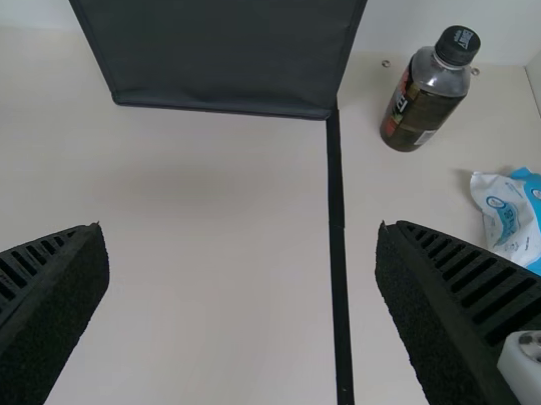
Could you estimate how far the black-capped dark bottle at column 425, row 100 is from the camera?
(A) 149 centimeters
(B) 43 centimeters
(C) 276 centimeters
(D) 80 centimeters
=> (B) 43 centimeters
I want to know how far the spot at column 468, row 22 is from the camera.
(A) 55 centimeters
(B) 115 centimeters
=> (A) 55 centimeters
Say the depth of the spot at column 8, row 361.
(A) 7 centimeters
(B) 5 centimeters
(C) 10 centimeters
=> (A) 7 centimeters
How far is the black-capped dark bottle at column 425, row 100 to the spot at column 18, row 169?
(A) 49 centimeters
(B) 189 centimeters
(C) 96 centimeters
=> (A) 49 centimeters
Guess how far the spot at column 18, row 169 is from the lens.
(A) 87 centimeters
(B) 48 centimeters
(C) 14 centimeters
(D) 26 centimeters
=> (B) 48 centimeters
Looking at this photo, what's the depth of the spot at column 251, row 98?
(A) 85 centimeters
(B) 142 centimeters
(C) 237 centimeters
(D) 51 centimeters
=> (D) 51 centimeters
Depth estimate for the spot at column 42, row 209, please.
(A) 90 centimeters
(B) 46 centimeters
(C) 23 centimeters
(D) 176 centimeters
=> (B) 46 centimeters
I'd like to know the distance between the spot at column 468, row 22 and the spot at column 201, row 126.
(A) 80 centimeters
(B) 20 centimeters
(C) 159 centimeters
(D) 40 centimeters
=> (D) 40 centimeters
